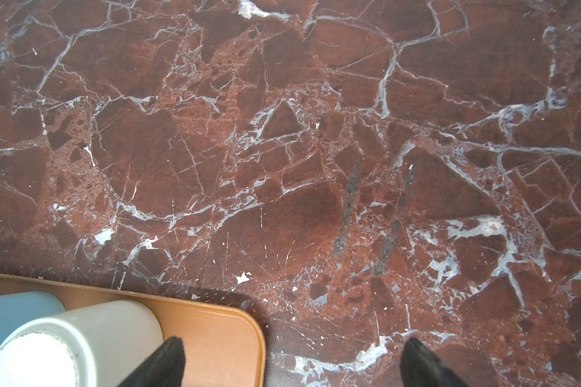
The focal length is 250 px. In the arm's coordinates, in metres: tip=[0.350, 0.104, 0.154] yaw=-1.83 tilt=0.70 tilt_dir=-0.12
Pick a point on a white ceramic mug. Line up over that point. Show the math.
White ceramic mug: at (69, 354)
Spot straight below the gripper: (303, 300)
Gap right in the picture ~ -0.147 m
Gap up in the picture ~ -0.023 m
Picture right, in the arm's axes = (cos(yaw), sin(yaw)) = (cos(-1.83), sin(-1.83)) = (-0.256, -0.967)
Picture up, in the arm's axes = (-sin(yaw), cos(yaw)) = (0.967, -0.256)
Move = gap right * picture right + gap up * picture up = -0.147 * (-0.256, -0.967) + (-0.023) * (0.967, -0.256) = (0.015, 0.148) m
Target = tip + move = (0.350, 0.104) + (0.015, 0.148) = (0.365, 0.252) m
Distance to move = sqrt(0.015**2 + 0.148**2) = 0.149 m
Lined up already (within 0.02 m)? 0.149 >= 0.02, so no
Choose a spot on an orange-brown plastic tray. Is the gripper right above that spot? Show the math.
Orange-brown plastic tray: at (220, 335)
Spot straight below the gripper: (303, 300)
Gap right in the picture ~ -0.077 m
Gap up in the picture ~ -0.029 m
Picture right, in the arm's axes = (cos(yaw), sin(yaw)) = (cos(-1.83), sin(-1.83)) = (-0.256, -0.967)
Picture up, in the arm's axes = (-sin(yaw), cos(yaw)) = (0.967, -0.256)
Move = gap right * picture right + gap up * picture up = -0.077 * (-0.256, -0.967) + (-0.029) * (0.967, -0.256) = (-0.008, 0.082) m
Target = tip + move = (0.350, 0.104) + (-0.008, 0.082) = (0.342, 0.186) m
Distance to move = sqrt((-0.008)**2 + 0.082**2) = 0.082 m
Lined up (within 0.02 m)? 0.082 >= 0.02, so no
